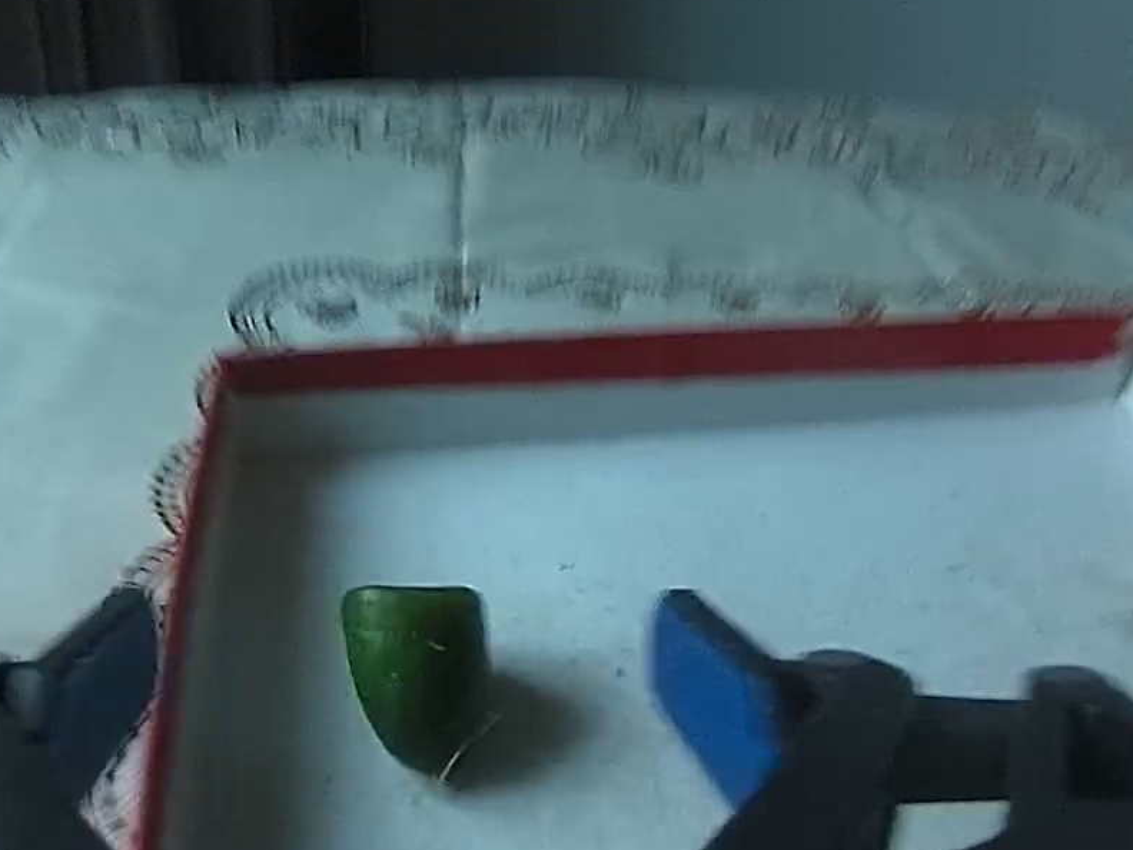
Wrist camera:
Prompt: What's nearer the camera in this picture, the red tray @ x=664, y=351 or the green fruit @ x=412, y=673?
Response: The green fruit

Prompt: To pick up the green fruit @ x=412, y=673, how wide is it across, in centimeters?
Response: Approximately 2.7cm

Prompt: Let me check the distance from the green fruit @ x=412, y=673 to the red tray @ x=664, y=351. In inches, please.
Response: Approximately 5.6in

